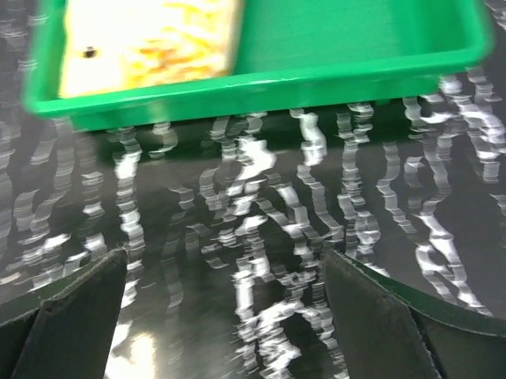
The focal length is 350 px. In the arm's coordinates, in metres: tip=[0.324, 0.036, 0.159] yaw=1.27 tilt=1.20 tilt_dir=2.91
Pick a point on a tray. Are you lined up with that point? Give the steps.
Tray: pixel (309, 53)
Where the gripper would land if it went straight down: (258, 293)
Error right in the image: about 0.059 m
Error up in the image: about 0.229 m
Image right, in the arm's axes = (cos(yaw), sin(yaw)) = (cos(1.27), sin(1.27)) = (0.296, 0.955)
Image up, in the arm's axes = (-sin(yaw), cos(yaw)) = (-0.955, 0.296)
Move = error right * image right + error up * image up = 0.059 * (0.296, 0.955) + 0.229 * (-0.955, 0.296) = (-0.201, 0.124) m
Target = tip + move = (0.324, 0.036) + (-0.201, 0.124) = (0.123, 0.160) m
Length of the move = sqrt((-0.201)^2 + 0.124^2) = 0.236 m
Lined up (within 0.02 m)? 0.236 >= 0.02, so no
